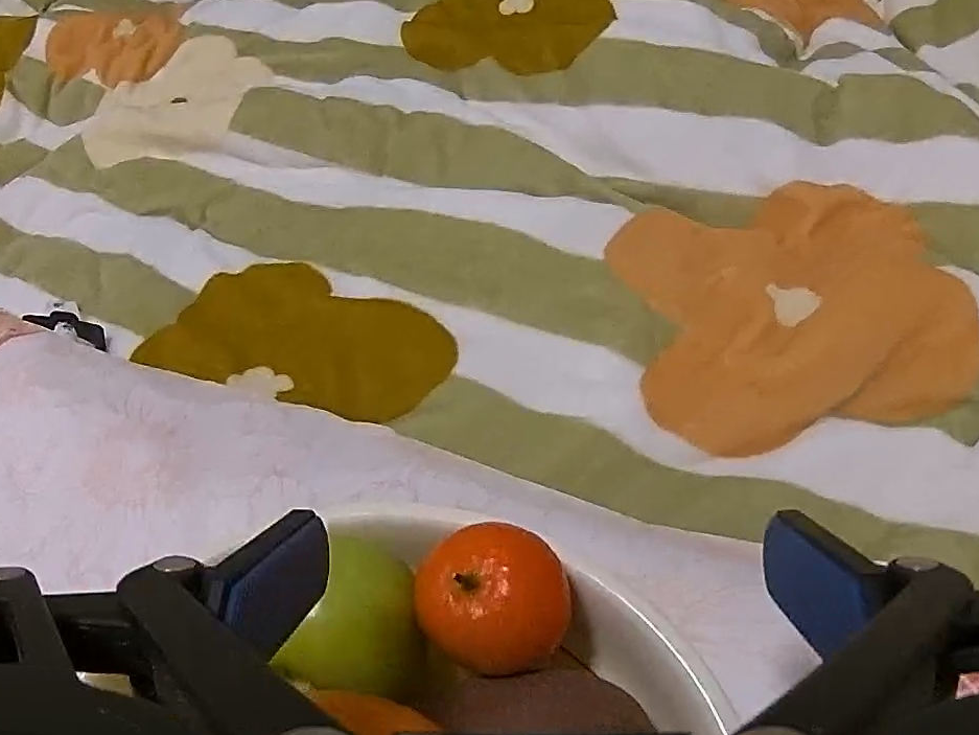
Question: Planning a pinch grasp on the small mandarin at pixel [491, 598]: how wide is it?
A: 83 millimeters
B: 40 millimeters
Answer: B

Question: Straight-line distance, the green apple at pixel [350, 623] to the brown fruit at pixel [545, 703]?
A: 51 millimeters
B: 29 millimeters
C: 16 millimeters
Answer: A

Question: From the camera, how far is the green apple at pixel [350, 623]?
A: 390 millimeters
B: 83 millimeters
C: 849 millimeters
D: 180 millimeters
Answer: D

Question: Range to the bowl at pixel [675, 660]?
A: 82 millimeters
B: 395 millimeters
C: 180 millimeters
D: 864 millimeters
Answer: C

Question: Along the viewing direction, how far away is the small mandarin at pixel [491, 598]?
A: 176 millimeters
B: 119 millimeters
C: 81 millimeters
D: 260 millimeters
Answer: A

Question: Along the viewing direction, how far away is the brown fruit at pixel [545, 703]?
A: 93 millimeters
B: 171 millimeters
C: 28 millimeters
D: 51 millimeters
Answer: B

